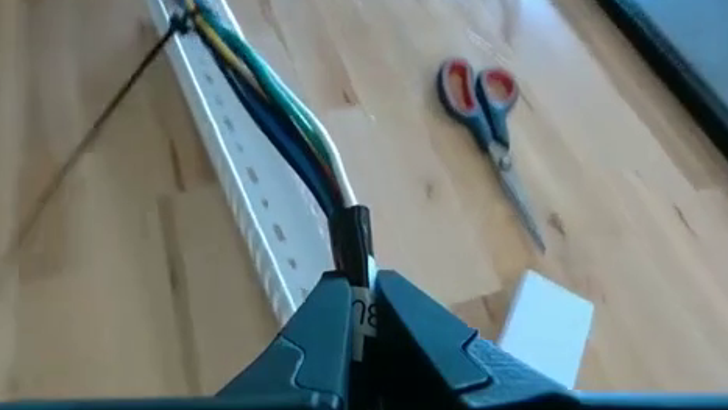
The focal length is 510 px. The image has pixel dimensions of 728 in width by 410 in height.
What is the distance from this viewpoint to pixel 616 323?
372 mm

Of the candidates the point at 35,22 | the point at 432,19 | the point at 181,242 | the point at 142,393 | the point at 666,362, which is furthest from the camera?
the point at 432,19

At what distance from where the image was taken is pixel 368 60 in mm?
460

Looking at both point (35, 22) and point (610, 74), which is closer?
point (35, 22)

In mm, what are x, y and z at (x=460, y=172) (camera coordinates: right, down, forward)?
(76, -26, 415)

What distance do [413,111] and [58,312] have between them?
1.013 ft

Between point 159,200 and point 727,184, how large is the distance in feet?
1.58

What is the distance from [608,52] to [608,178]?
170 mm

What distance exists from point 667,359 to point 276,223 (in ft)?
0.94

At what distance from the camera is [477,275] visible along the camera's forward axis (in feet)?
1.21

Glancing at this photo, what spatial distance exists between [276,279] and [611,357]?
0.767 ft

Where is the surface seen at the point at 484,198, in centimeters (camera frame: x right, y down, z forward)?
(9.3, -0.5, 40.5)

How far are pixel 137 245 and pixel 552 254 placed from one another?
0.979 ft

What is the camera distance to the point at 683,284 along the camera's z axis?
405mm

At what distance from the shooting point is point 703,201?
17.98 inches

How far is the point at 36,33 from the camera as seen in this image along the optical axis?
15.49 inches

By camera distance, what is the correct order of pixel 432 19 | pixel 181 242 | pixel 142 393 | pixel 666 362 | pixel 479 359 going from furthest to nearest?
pixel 432 19 → pixel 666 362 → pixel 181 242 → pixel 142 393 → pixel 479 359

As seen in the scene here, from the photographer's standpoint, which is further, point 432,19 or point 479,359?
point 432,19

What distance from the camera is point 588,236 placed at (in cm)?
40.9

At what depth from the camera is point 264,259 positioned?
1.098 feet

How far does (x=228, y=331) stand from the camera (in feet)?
1.00

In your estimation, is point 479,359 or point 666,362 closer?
point 479,359

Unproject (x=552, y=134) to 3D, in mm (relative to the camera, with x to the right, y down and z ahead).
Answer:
(164, -62, 461)
